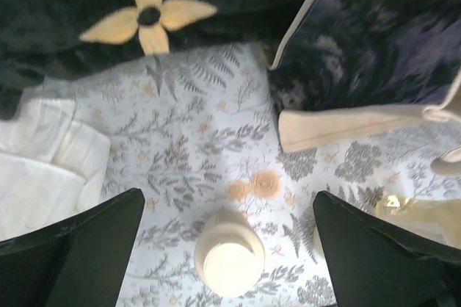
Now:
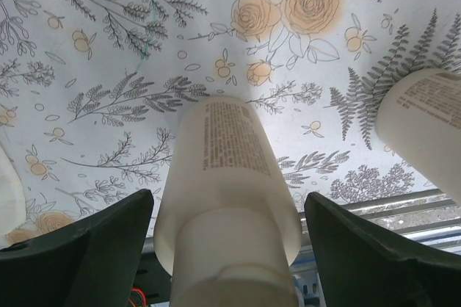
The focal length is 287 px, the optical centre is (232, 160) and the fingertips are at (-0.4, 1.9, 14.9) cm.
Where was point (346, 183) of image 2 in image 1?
[307, 290]
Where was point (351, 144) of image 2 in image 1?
[303, 260]
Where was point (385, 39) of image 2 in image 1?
[305, 198]
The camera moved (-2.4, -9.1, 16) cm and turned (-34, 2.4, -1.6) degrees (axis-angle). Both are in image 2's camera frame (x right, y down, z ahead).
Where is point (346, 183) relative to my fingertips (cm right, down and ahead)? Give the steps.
Same point in image 1: (307, 290)
Lens distortion: small
Without the rotation = (307, 290) rotated by (34, -2.4, 1.6) degrees = (288, 113)
Parallax in y = 113 − 183 = -70 px
Pixels from centre = 113 − 160 = -47 px
Depth = (focal length × move down − pixels from centre × move ahead) / parallax = (287 × (-9.1) − (-47) × 16) / (-70) = (-2611.7 − (-752)) / (-70) = -1859.7 / (-70) = 26.6 cm
Right of the camera = (x − centre x) × depth / focal length = (346 − 232) × 26.6 / 287 = 10.6 cm
Down from the camera = (y − centre y) × depth / focal length = (183 − 160) × 26.6 / 287 = 2.1 cm
Offset = (right, down, depth) − fingertips = (10.6, 2.1, 26.6) − (-0.4, 1.9, 14.9) = (11.0, 0.2, 11.7) cm
Between the fingers? no
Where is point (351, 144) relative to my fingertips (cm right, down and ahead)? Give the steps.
Same point in image 1: (303, 260)
Lens distortion: small
Without the rotation = (303, 260) rotated by (34, -2.4, 1.6) degrees = (288, 86)
Parallax in x = 288 − 351 = -63 px
Pixels from centre = 288 − 232 = 56 px
Depth = (focal length × move right − pixels from centre × move ahead) / parallax = (287 × (-2.4) − 56 × 16) / (-63) = (-688.8 − 896) / (-63) = -1584.8 / (-63) = 25.2 cm
Right of the camera = (x − centre x) × depth / focal length = (351 − 232) × 25.2 / 287 = 10.4 cm
Down from the camera = (y − centre y) × depth / focal length = (144 − 160) × 25.2 / 287 = -1.4 cm
Offset = (right, down, depth) − fingertips = (10.4, -1.4, 25.2) − (-0.4, 1.9, 14.9) = (10.8, -3.3, 10.3) cm
Between the fingers? no
